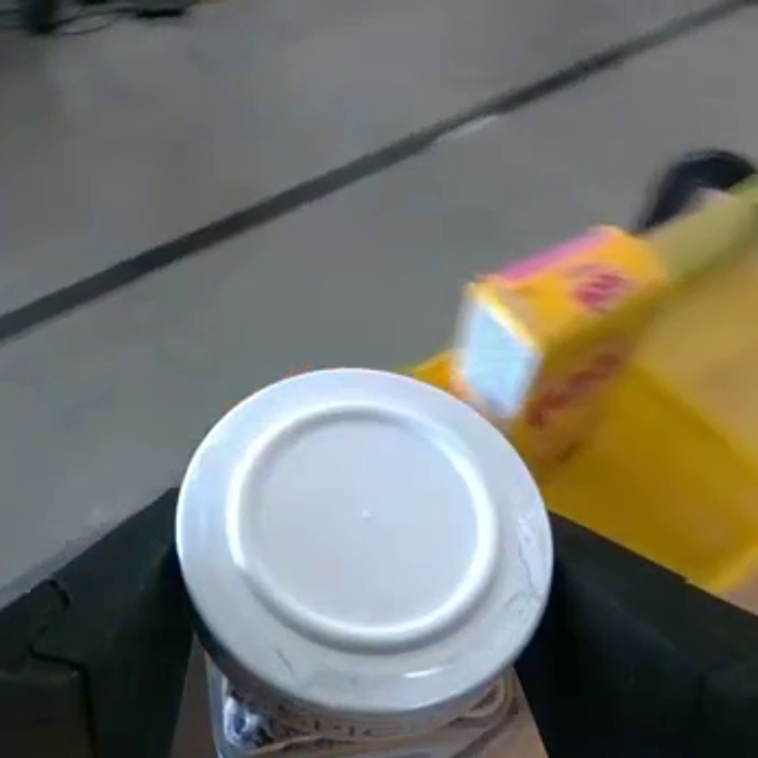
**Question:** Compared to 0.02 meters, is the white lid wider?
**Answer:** yes

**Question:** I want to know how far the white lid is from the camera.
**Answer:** roughly 0.083 meters

